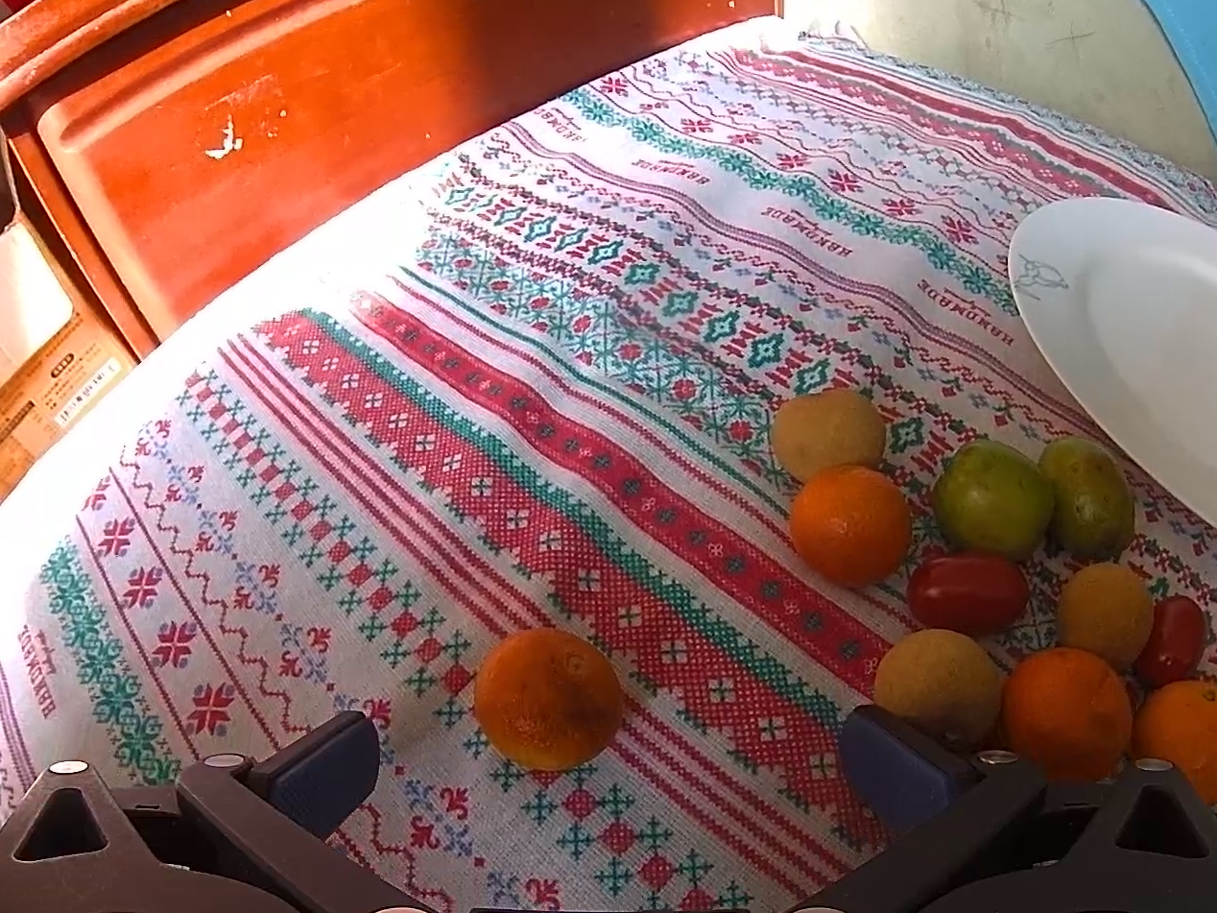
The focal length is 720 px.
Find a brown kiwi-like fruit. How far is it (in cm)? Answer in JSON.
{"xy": [938, 683], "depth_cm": 13.6}
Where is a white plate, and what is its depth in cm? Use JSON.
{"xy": [1187, 381], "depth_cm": 19.0}
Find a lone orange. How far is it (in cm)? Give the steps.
Position in the image: (548, 698)
Endpoints: (514, 634), (582, 763)
Size in pixels = √((582 − 514)² + (763 − 634)²) = 146 px
Physical size ≈ 3.0 cm
Distance = focal length × physical size / size in pixels = 720 × 3.0 / 146 = 14.8 cm
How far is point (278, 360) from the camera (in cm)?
23.7
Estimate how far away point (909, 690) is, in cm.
13.8
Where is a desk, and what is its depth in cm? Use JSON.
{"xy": [322, 495], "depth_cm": 20.3}
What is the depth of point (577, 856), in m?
0.141
